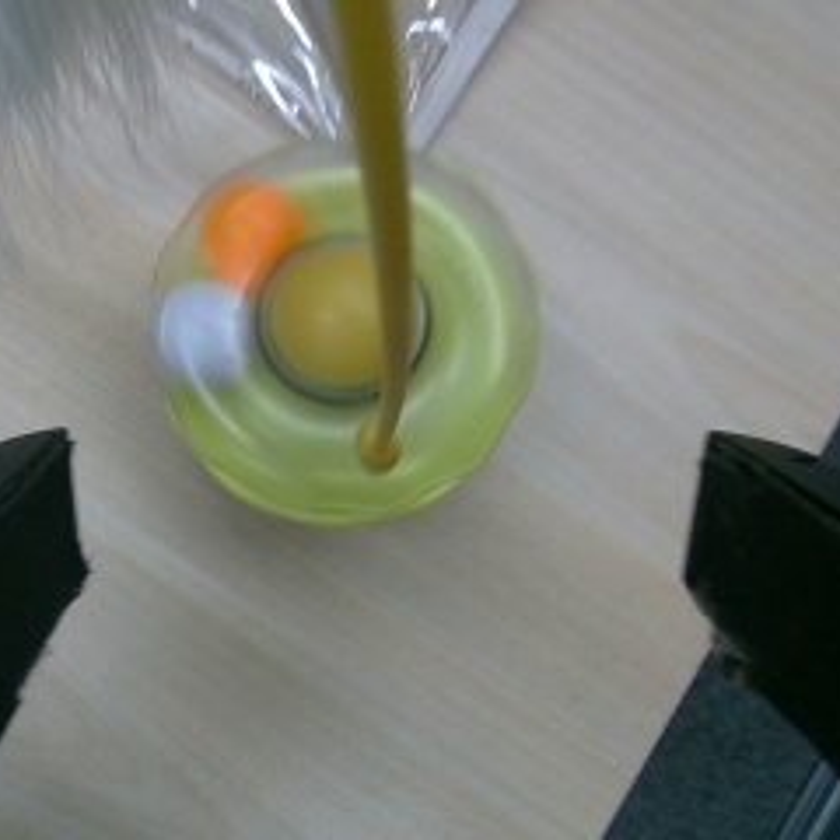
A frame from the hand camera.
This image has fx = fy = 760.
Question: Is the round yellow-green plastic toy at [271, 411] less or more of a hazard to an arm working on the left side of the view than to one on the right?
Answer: More.

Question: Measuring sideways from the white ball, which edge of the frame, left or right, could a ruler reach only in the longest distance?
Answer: Right.

